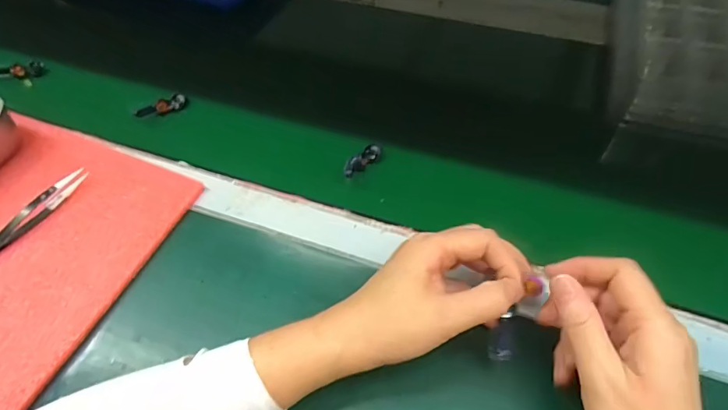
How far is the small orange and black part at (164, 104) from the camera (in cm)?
46.0
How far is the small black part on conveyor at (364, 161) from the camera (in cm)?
40.1
